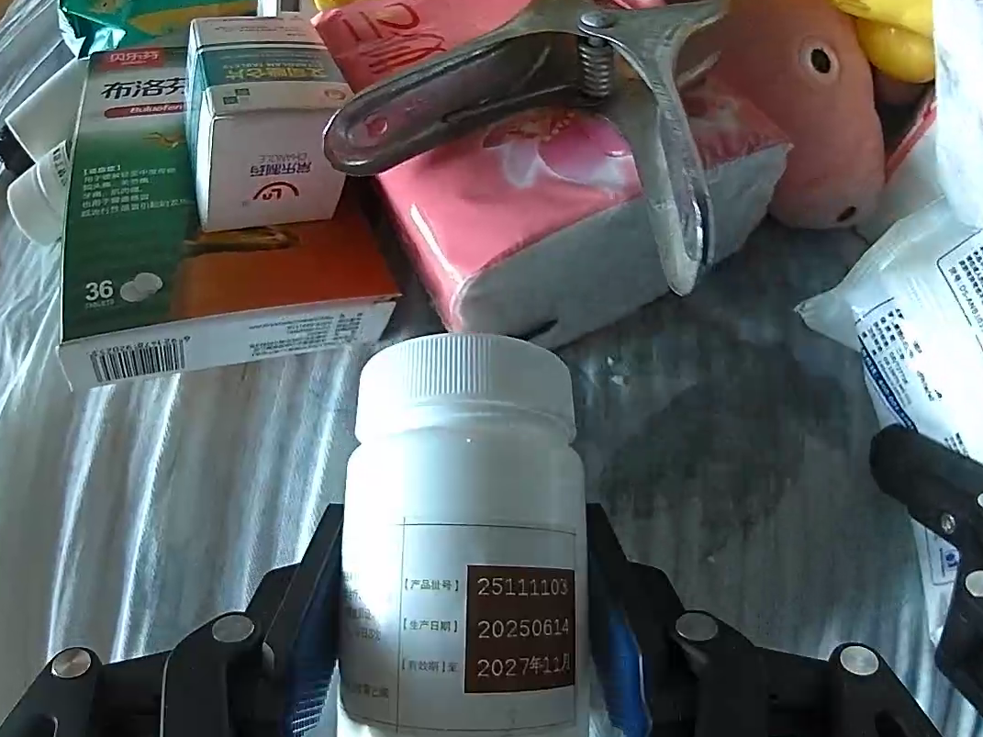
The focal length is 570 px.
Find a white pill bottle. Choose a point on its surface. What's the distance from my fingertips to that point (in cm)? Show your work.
Where the fingertips would meet: at (463, 517), depth ≈ 13.1 cm
White pill bottle: at (466, 506), depth ≈ 8.5 cm
Forward = object depth − fingertip depth = 8.5 − 13.1 = -4.6 cm
Right of the fingertips ≈ 0.1 cm
Down from the fingertips ≈ -1.4 cm
Total distance = √(forward² + right² + down²) = √((-4.6)² + 0.1² + (-1.4)²) = 4.8 cm
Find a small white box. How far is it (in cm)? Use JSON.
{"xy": [264, 130], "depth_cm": 11.2}
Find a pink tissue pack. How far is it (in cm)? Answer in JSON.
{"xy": [551, 202], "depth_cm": 10.4}
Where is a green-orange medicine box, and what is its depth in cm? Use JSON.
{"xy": [183, 257], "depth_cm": 12.2}
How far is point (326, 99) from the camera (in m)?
0.118
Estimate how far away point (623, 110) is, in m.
0.097
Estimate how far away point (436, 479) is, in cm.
8.6
